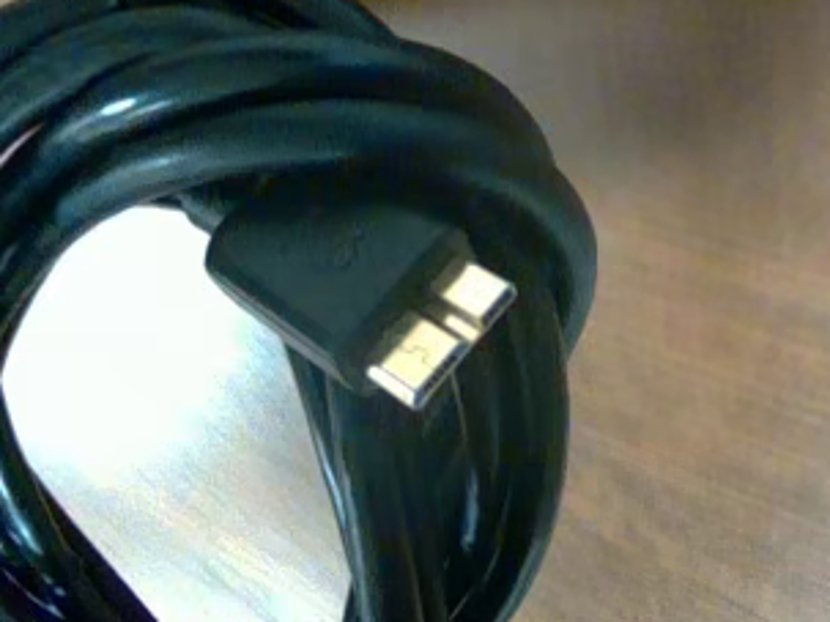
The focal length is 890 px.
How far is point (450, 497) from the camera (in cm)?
9.6
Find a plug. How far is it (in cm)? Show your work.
Location: (351, 269)
Edge pixels: (262, 192), (461, 359)
Size in pixels = sqrt((461 - 262)^2 + (359 - 192)^2) = 260 px
Actual size ≈ 2.4 cm
Distance from the camera = focal length * actual size / size in pixels = 890 * 2.4 / 260 = 8.2 cm
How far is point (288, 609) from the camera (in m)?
0.217
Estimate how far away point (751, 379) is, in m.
0.135
